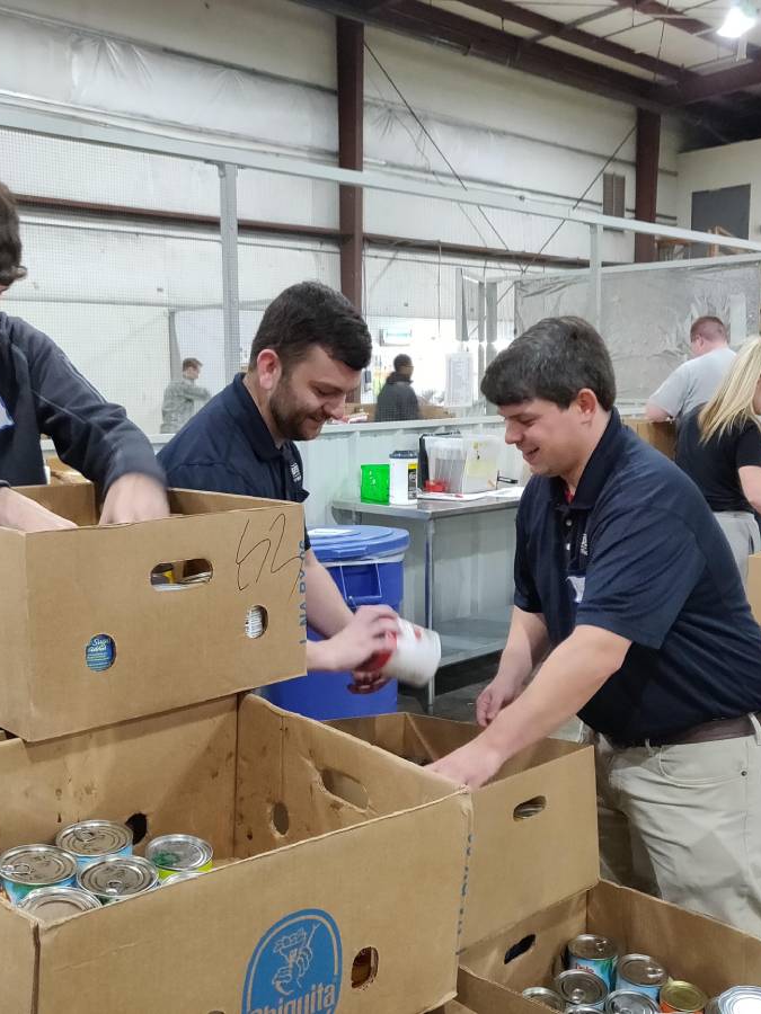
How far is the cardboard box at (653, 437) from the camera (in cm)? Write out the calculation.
Opposite edges: (622, 417), (675, 453)
Real span ≈ 30.1 cm
Span in the image = √((675 - 622)² + (453 - 417)²) = 64 px
Focal length ≈ 970 px
Distance = focal length × real span / span in the image = 970 × 30.1 / 64 = 456.2 cm
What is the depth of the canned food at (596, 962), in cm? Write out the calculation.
Opposite edges: (567, 944), (615, 973)
Real span ≈ 8.1 cm
Span in the image = √((615 - 567)² + (973 - 944)²) = 56 px
Distance = focal length × real span / span in the image = 970 × 8.1 / 56 = 140.3 cm
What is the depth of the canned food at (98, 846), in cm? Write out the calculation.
Opposite edges: (60, 848), (130, 829)
Real span ≈ 8.0 cm
Span in the image = √((130 - 60)² + (848 - 829)²) = 73 px
Distance = focal length × real span / span in the image = 970 × 8.0 / 73 = 106.3 cm
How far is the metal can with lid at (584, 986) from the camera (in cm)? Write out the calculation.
Opposite edges: (554, 988), (608, 988)
Real span ≈ 7.3 cm
Span in the image = 608 - 554 = 54 px
Distance = focal length × real span / span in the image = 970 × 7.3 / 54 = 131.1 cm
